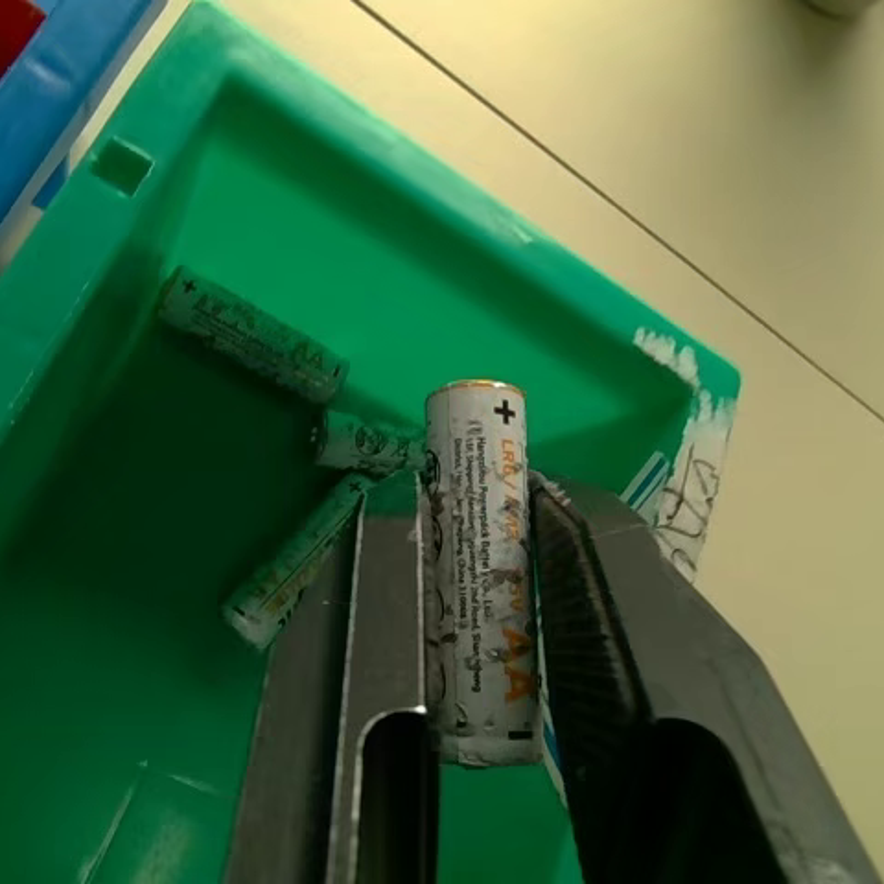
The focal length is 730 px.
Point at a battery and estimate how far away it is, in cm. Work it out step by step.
Pixel: (477, 573)
Endpoints: (465, 380), (486, 766)
Span in the image = sqrt((486 - 465)**2 + (766 - 380)**2) = 387 px
Real span ~ 4.7 cm
Depth = focal length * real span / span in the image = 730 * 4.7 / 387 = 8.9 cm
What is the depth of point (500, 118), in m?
0.247
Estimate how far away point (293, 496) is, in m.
0.201
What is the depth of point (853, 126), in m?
0.343
